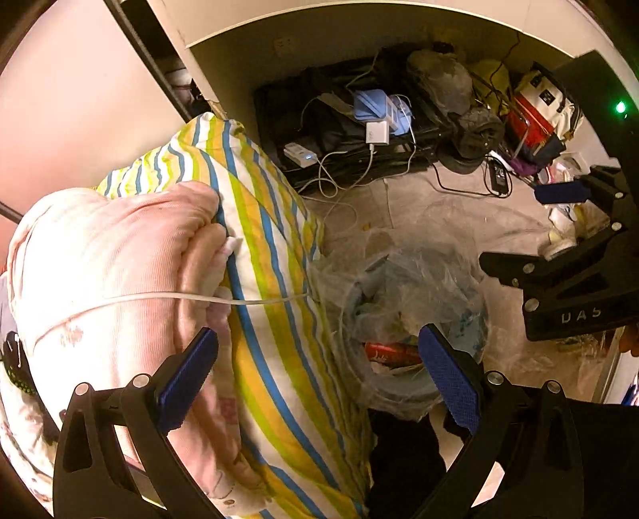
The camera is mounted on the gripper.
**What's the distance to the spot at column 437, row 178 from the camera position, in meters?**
0.747 meters.

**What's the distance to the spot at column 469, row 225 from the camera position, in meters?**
0.684 meters.

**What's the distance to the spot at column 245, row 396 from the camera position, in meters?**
0.209 meters.

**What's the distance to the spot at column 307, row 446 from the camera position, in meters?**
0.210 meters.

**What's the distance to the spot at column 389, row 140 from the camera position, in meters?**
0.575 meters.

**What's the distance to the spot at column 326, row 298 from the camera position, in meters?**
0.357 meters.

